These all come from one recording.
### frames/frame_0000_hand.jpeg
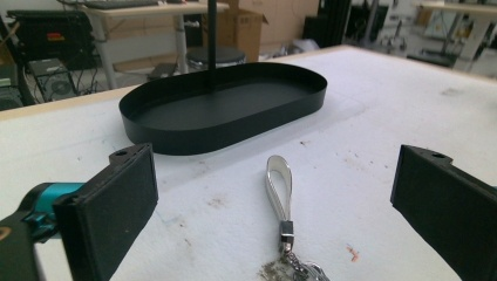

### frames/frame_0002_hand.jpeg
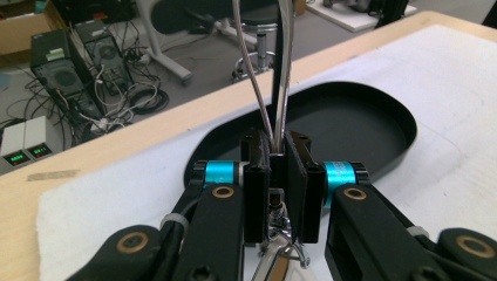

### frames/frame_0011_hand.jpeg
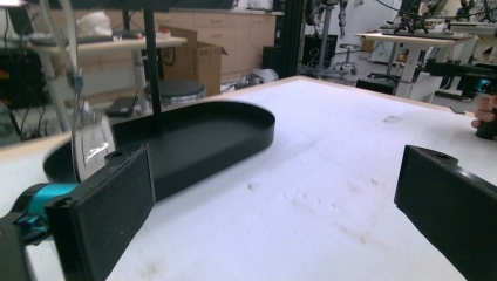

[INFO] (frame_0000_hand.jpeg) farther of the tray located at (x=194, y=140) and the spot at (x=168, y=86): spot at (x=168, y=86)
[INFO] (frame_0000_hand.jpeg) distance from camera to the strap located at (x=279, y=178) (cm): 23.5
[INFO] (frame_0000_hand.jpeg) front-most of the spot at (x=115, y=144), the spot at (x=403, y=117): spot at (x=115, y=144)
